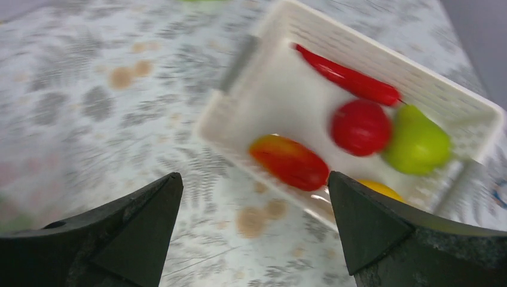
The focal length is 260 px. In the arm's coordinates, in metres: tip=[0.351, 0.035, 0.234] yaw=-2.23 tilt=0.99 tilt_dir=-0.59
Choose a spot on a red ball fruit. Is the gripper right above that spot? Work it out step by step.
Red ball fruit: at (360, 126)
Going straight down, the gripper lands at: (273, 176)
Offset right in the picture ≈ 0.104 m
Offset up in the picture ≈ 0.058 m
Picture right, in the arm's axes = (cos(yaw), sin(yaw)) = (cos(-2.23), sin(-2.23)) = (-0.612, -0.790)
Picture up, in the arm's axes = (-sin(yaw), cos(yaw)) = (0.790, -0.612)
Move = offset right × picture right + offset up × picture up = 0.104 × (-0.612, -0.790) + 0.058 × (0.790, -0.612) = (-0.018, -0.118) m
Target = tip + move = (0.351, 0.035) + (-0.018, -0.118) = (0.333, -0.083) m
Length of the move = √((-0.018)² + (-0.118)²) = 0.119 m
Lined up (within 0.02 m)? 0.119 ≥ 0.02, so no
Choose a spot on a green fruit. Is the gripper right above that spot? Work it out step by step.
Green fruit: at (418, 142)
Going straight down, the gripper lands at: (273, 176)
Offset right in the picture ≈ 0.169 m
Offset up in the picture ≈ 0.038 m
Picture right, in the arm's axes = (cos(yaw), sin(yaw)) = (cos(-2.23), sin(-2.23)) = (-0.612, -0.790)
Picture up, in the arm's axes = (-sin(yaw), cos(yaw)) = (0.790, -0.612)
Move = offset right × picture right + offset up × picture up = 0.169 × (-0.612, -0.790) + 0.038 × (0.790, -0.612) = (-0.073, -0.157) m
Target = tip + move = (0.351, 0.035) + (-0.073, -0.157) = (0.278, -0.122) m
Length of the move = √((-0.073)² + (-0.157)²) = 0.173 m
Lined up (within 0.02 m)? 0.173 ≥ 0.02, so no
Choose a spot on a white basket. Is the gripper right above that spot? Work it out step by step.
White basket: at (250, 77)
Going straight down, the gripper lands at: (273, 176)
Offset right in the picture ≈ -0.032 m
Offset up in the picture ≈ 0.143 m
Picture right, in the arm's axes = (cos(yaw), sin(yaw)) = (cos(-2.23), sin(-2.23)) = (-0.612, -0.790)
Picture up, in the arm's axes = (-sin(yaw), cos(yaw)) = (0.790, -0.612)
Move = offset right × picture right + offset up × picture up = -0.032 × (-0.612, -0.790) + 0.143 × (0.790, -0.612) = (0.133, -0.062) m
Target = tip + move = (0.351, 0.035) + (0.133, -0.062) = (0.484, -0.027) m
Length of the move = √(0.133² + (-0.062)²) = 0.147 m
Lined up (within 0.02 m)? 0.147 ≥ 0.02, so no
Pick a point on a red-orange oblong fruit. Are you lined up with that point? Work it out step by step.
Red-orange oblong fruit: at (290, 161)
Going straight down, the gripper lands at: (273, 176)
Offset right in the picture ≈ 0.021 m
Offset up in the picture ≈ 0.019 m
Picture right, in the arm's axes = (cos(yaw), sin(yaw)) = (cos(-2.23), sin(-2.23)) = (-0.612, -0.790)
Picture up, in the arm's axes = (-sin(yaw), cos(yaw)) = (0.790, -0.612)
Move = offset right × picture right + offset up × picture up = 0.021 × (-0.612, -0.790) + 0.019 × (0.790, -0.612) = (0.002, -0.028) m
Target = tip + move = (0.351, 0.035) + (0.002, -0.028) = (0.353, 0.007) m
Length of the move = √(0.002² + (-0.028)²) = 0.028 m
Lined up (within 0.02 m)? 0.028 ≥ 0.02, so no
